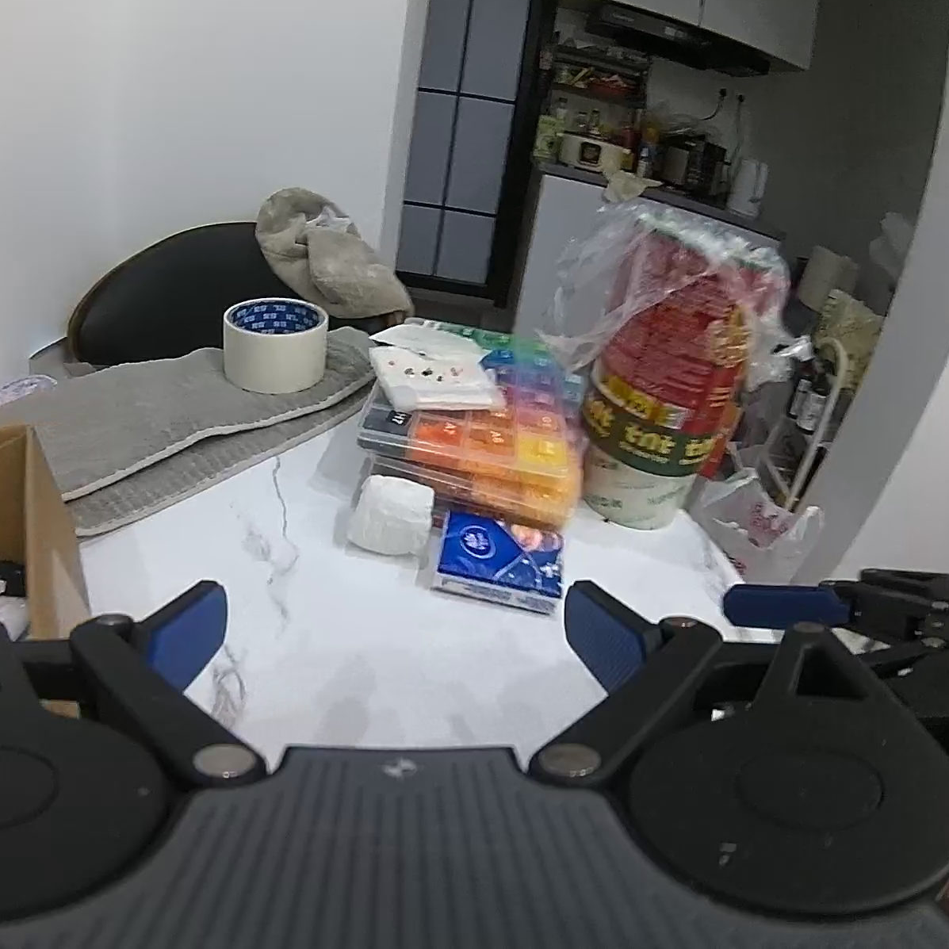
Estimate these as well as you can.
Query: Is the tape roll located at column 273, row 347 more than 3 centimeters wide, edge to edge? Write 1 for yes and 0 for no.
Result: 1
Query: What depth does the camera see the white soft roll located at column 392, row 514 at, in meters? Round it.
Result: It's about 0.32 meters away.
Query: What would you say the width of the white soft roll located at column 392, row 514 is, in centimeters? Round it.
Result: About 4 centimeters.
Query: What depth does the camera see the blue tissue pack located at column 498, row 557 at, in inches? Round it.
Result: I'd say 13 inches.
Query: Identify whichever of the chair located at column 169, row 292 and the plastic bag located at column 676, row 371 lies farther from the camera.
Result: I'd go with the chair.
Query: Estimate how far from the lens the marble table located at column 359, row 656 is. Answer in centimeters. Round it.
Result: The camera is 28 centimeters from the marble table located at column 359, row 656.
